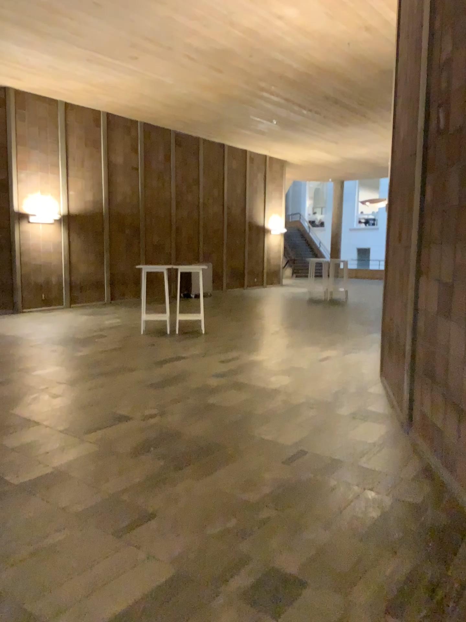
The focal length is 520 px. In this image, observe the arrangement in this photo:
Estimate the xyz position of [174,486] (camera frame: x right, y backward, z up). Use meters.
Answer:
(-0.38, -3.34, -1.13)

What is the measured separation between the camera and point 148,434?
4195 millimetres

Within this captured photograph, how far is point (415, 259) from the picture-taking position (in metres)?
4.00

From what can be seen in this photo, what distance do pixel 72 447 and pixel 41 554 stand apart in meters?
1.35

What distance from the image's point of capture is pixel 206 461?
3.72 metres

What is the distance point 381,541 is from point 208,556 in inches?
36.0

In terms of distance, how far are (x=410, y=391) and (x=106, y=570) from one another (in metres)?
2.83

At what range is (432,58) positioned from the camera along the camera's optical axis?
11.8ft

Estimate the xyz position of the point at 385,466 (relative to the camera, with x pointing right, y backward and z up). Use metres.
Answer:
(1.07, -3.68, -1.11)

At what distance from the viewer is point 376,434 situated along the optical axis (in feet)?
14.1

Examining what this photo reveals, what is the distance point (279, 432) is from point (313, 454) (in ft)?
1.58

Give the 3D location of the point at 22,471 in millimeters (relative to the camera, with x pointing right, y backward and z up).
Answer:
(-1429, -3506, -1091)

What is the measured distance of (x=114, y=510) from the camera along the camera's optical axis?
302cm

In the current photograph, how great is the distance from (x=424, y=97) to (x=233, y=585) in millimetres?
3320

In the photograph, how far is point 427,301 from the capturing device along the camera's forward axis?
12.9 ft

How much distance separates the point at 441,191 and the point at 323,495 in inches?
90.0

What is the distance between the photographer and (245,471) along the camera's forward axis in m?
3.58

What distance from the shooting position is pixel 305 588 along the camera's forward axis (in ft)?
7.76
